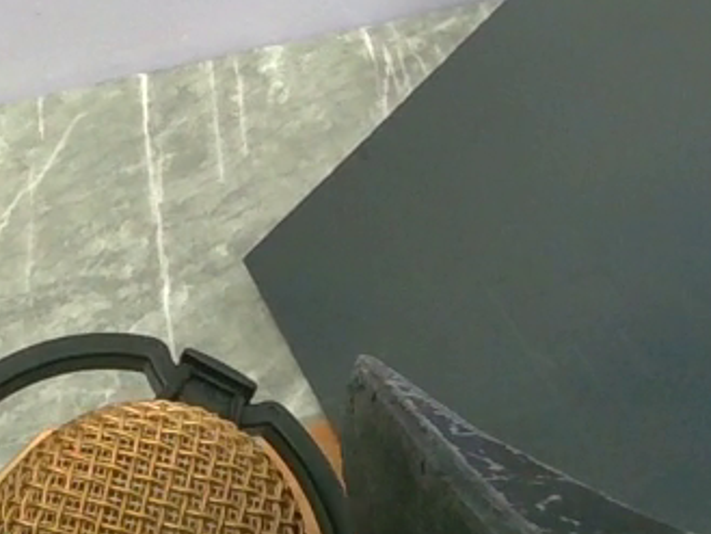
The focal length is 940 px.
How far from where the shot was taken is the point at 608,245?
386 millimetres

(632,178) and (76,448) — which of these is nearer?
(76,448)

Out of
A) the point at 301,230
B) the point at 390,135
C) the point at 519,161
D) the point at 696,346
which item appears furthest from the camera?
the point at 301,230

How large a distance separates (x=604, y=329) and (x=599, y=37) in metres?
0.11

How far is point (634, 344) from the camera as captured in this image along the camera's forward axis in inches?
15.14

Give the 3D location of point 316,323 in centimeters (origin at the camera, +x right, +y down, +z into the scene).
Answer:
(-2.2, 2.9, 48.5)

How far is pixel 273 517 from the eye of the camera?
116 mm

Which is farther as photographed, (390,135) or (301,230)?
(301,230)

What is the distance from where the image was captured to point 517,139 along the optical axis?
404 mm

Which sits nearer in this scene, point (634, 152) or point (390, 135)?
point (634, 152)

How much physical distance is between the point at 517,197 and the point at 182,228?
215 millimetres

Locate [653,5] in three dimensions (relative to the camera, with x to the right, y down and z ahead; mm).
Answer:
(105, -95, 365)

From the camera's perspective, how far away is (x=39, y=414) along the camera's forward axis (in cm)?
46.8

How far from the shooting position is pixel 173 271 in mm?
528

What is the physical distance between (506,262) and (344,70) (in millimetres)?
266

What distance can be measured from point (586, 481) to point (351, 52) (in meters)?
0.35

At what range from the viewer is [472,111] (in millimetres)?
414

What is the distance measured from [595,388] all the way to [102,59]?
344 mm

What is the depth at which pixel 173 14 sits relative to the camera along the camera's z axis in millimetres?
553

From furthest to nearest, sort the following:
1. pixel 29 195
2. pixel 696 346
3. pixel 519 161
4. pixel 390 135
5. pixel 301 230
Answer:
pixel 29 195 > pixel 301 230 > pixel 390 135 > pixel 519 161 > pixel 696 346

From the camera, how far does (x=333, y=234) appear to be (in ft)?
1.54

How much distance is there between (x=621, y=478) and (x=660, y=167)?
0.12 meters

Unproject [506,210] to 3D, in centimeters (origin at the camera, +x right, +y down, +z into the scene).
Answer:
(6.1, -2.4, 41.1)
